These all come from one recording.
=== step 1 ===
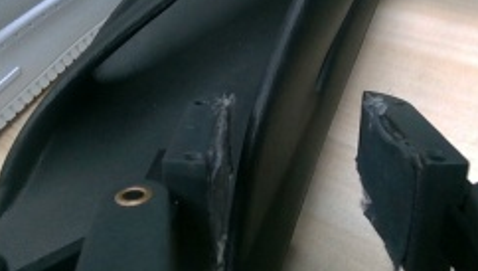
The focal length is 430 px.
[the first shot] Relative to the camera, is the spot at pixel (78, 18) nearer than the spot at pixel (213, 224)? No.
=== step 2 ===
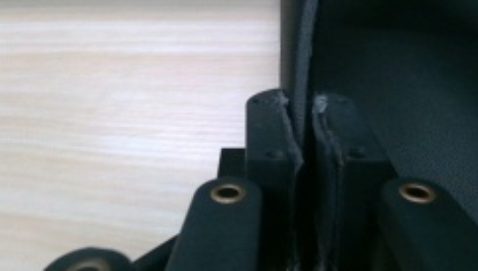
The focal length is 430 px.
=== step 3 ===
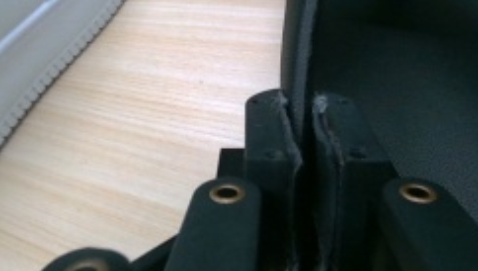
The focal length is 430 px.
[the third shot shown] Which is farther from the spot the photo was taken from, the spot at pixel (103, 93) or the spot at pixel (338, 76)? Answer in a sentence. The spot at pixel (103, 93) is more distant.
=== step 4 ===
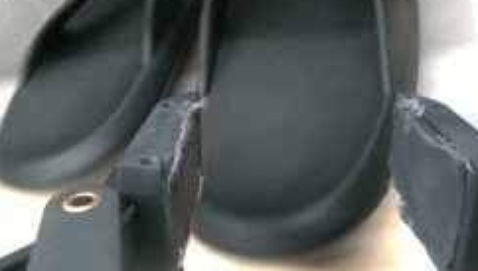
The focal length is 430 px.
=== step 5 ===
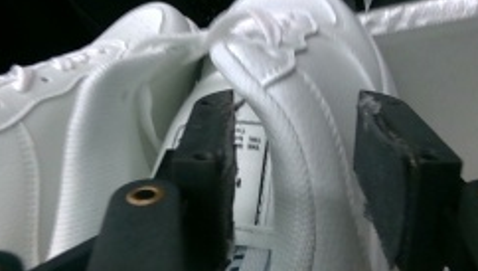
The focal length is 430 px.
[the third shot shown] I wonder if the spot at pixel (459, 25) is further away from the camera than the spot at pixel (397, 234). Yes.
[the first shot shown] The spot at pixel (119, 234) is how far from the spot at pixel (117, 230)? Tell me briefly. Around 0.1 cm.
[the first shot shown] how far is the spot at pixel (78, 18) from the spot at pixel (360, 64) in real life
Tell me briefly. Approximately 13.1 cm.
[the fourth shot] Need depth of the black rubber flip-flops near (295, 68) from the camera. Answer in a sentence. That's 18.5 cm.
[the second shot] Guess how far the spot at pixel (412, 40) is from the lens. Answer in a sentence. The spot at pixel (412, 40) sits about 16.1 cm away.
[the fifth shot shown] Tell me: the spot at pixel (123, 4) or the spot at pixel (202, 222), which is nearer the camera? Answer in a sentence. The spot at pixel (202, 222) is closer.
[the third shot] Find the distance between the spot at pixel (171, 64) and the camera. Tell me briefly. Depth: 19.9 cm.
